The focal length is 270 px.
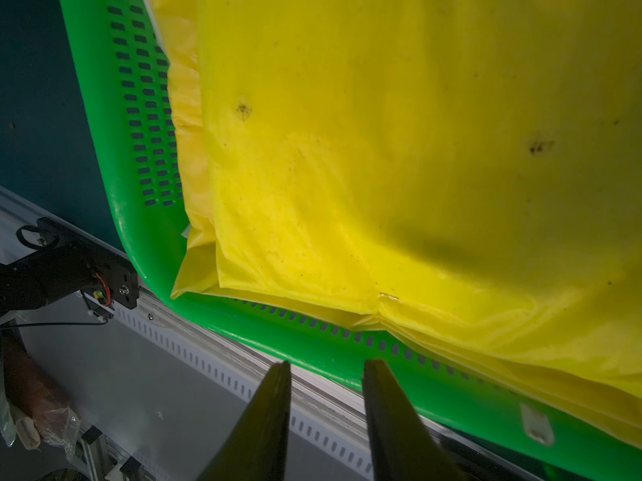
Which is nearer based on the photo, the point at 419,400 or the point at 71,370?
the point at 419,400

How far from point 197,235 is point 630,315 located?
237 millimetres

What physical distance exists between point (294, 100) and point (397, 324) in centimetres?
12.0

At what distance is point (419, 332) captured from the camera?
152 millimetres

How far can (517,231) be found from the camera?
0.105 meters

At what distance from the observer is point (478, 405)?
0.133 meters

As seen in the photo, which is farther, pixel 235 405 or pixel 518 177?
pixel 235 405

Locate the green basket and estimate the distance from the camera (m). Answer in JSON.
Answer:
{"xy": [124, 216], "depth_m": 0.184}

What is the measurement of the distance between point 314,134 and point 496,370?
13.8cm

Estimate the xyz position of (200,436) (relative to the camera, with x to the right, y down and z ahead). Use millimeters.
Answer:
(-202, 305, 457)

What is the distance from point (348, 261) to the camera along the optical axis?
14.5cm

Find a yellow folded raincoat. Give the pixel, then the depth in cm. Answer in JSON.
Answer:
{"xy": [395, 166], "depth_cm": 11.2}

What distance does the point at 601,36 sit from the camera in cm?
8.0

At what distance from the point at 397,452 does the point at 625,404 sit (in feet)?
0.429

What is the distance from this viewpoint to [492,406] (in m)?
0.132

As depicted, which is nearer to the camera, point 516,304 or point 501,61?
point 501,61

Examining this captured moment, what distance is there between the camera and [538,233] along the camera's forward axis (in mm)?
103

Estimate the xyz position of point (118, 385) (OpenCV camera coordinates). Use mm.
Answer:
(-383, 254, 513)

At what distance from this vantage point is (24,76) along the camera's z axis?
0.327 m
